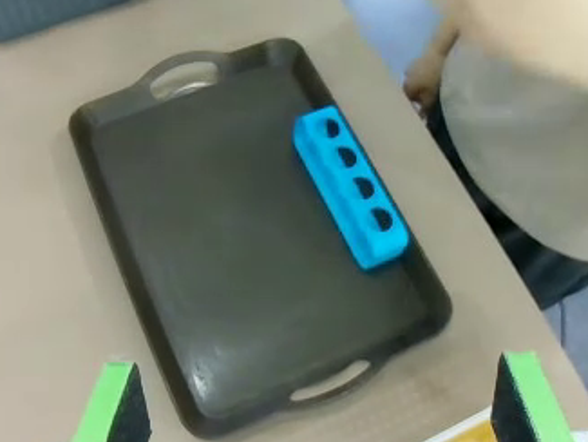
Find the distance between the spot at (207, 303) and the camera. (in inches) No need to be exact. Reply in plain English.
26 inches from the camera.
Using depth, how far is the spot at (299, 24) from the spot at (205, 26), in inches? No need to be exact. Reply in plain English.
Looks like 5 inches.
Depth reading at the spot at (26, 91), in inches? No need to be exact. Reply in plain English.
Depth: 29 inches.
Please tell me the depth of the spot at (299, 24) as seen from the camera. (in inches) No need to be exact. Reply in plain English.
The camera is 32 inches from the spot at (299, 24).
